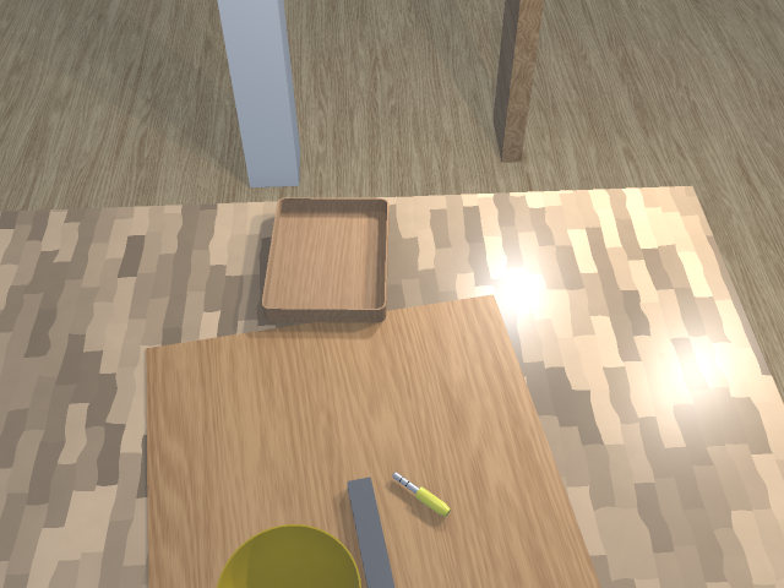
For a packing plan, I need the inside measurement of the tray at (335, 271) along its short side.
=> 13.2 centimeters
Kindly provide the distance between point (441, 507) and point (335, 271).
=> 32.5 centimeters
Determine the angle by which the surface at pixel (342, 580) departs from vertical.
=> 29°
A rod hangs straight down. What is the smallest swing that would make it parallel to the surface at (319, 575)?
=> 33°
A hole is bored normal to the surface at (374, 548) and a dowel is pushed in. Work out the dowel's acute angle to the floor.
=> 90°
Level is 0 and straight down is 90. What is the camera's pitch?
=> 49°
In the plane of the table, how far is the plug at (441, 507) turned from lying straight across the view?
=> 39°
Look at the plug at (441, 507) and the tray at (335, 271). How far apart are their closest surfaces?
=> 19.0 centimeters
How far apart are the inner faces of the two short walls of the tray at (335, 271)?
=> 17.5 centimeters
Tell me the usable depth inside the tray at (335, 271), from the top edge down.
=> 2.1 centimeters
